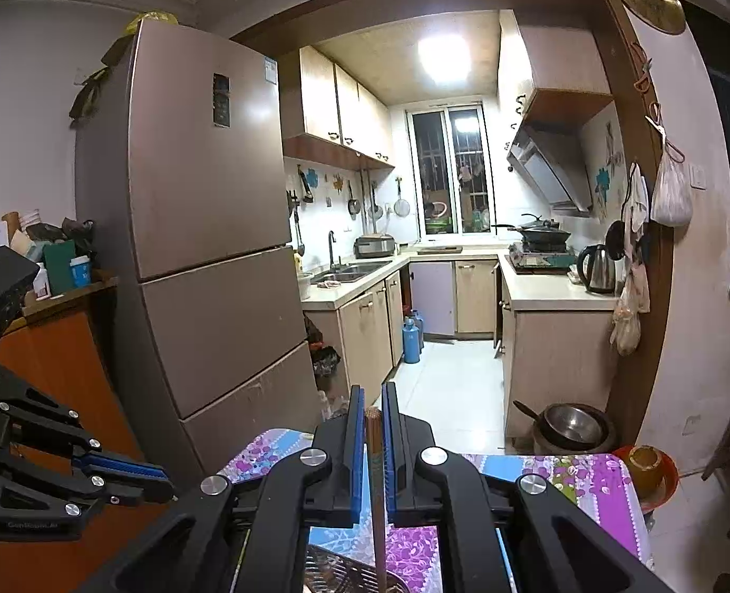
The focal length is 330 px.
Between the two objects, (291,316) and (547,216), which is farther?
(547,216)

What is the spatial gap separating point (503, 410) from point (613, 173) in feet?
4.678

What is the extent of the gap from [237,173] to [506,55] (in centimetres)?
169.7

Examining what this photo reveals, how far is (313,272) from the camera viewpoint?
2.275 m

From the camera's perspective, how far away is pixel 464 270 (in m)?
2.618

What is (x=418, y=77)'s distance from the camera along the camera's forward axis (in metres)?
2.189

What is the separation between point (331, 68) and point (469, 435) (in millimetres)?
2368

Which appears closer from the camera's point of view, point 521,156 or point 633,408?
point 633,408

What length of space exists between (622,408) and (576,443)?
12.10 inches

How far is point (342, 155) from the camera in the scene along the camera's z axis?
7.241 feet

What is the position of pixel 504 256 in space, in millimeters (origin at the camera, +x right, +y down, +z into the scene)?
(1035, -300, 2249)

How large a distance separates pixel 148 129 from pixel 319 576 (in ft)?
2.848

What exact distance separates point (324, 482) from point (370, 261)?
2642 millimetres

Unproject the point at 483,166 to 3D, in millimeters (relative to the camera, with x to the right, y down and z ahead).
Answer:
(1148, -1285, 2858)

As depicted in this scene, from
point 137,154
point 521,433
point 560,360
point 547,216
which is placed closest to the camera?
point 137,154

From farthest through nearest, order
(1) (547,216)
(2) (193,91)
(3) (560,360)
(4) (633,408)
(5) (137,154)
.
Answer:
(1) (547,216)
(3) (560,360)
(4) (633,408)
(2) (193,91)
(5) (137,154)

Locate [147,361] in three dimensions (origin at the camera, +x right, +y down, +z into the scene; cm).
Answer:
(-53.7, 15.6, 66.0)

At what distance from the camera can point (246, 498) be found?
0.220 ft

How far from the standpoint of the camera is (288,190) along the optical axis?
2.066 metres

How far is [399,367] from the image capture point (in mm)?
2463

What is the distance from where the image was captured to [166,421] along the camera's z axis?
0.704m

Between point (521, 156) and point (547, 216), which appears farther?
point (547, 216)

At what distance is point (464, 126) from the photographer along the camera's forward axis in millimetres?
2786
